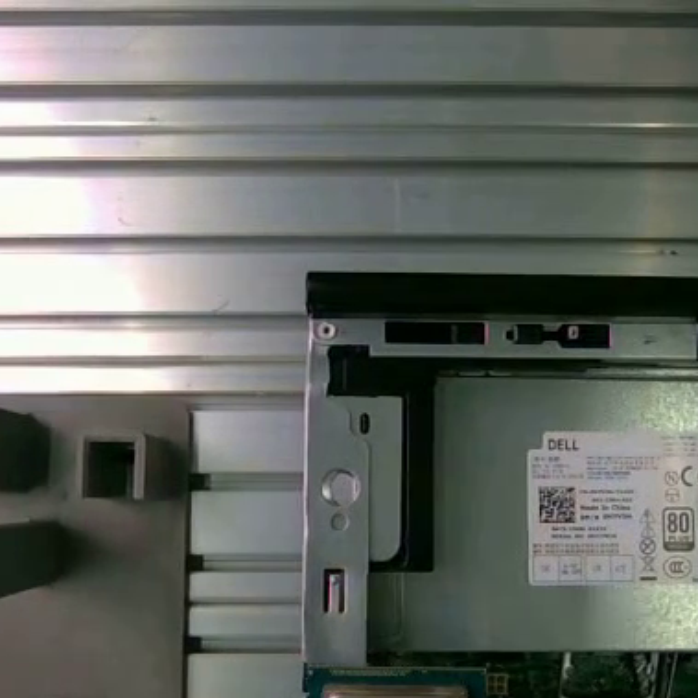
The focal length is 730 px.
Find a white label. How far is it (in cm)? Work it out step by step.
Location: (630, 507)
Endpoints: (666, 435), (666, 581)
Apparent span = 581 - 435 = 146 px
Actual span ≈ 4.0 cm
Depth = focal length × actual span / apparent span = 730 × 4.0 / 146 = 20.0 cm
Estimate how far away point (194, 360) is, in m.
0.363
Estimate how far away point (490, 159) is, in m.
0.369
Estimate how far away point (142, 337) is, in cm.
36.3
